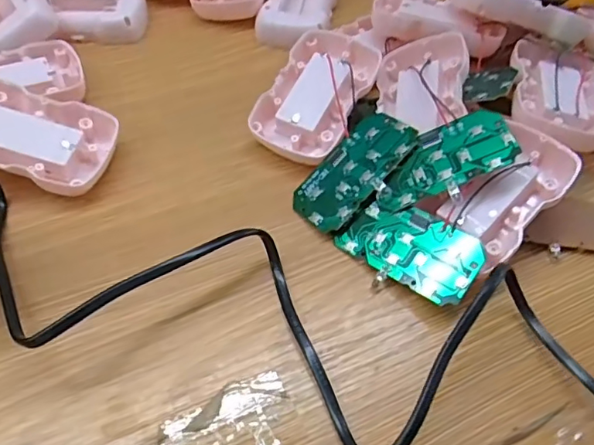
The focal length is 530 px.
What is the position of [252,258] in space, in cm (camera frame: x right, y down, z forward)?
(-2.2, 1.8, 26.3)

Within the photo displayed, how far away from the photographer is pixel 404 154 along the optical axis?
280 millimetres

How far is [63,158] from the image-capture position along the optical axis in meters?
0.282

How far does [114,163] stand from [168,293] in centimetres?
9.9

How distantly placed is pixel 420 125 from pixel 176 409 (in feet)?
0.648

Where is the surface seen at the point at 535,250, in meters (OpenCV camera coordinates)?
(0.127, 0.015, 0.281)

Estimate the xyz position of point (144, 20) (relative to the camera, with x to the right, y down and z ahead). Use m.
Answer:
(-0.111, -0.147, 0.384)

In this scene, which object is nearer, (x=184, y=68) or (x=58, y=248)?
(x=58, y=248)

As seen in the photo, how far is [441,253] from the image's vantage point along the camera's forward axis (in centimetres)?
25.7

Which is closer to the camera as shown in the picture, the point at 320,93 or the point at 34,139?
the point at 34,139

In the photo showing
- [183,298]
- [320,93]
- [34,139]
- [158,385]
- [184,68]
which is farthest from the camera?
[184,68]

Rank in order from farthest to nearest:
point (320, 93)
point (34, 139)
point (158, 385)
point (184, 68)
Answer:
1. point (184, 68)
2. point (320, 93)
3. point (34, 139)
4. point (158, 385)

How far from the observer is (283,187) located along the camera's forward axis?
0.299m

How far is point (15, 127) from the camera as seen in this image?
286 mm

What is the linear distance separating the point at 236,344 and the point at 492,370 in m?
0.117

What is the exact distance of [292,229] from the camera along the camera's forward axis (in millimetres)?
282

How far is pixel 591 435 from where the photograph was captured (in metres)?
0.224

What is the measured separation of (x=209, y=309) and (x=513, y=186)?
167mm

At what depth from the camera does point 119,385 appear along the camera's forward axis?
0.226 m

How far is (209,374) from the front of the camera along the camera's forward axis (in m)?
0.231

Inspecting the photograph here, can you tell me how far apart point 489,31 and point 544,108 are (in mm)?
83

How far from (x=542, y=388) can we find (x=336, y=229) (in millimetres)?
120

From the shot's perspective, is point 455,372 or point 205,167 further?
point 205,167
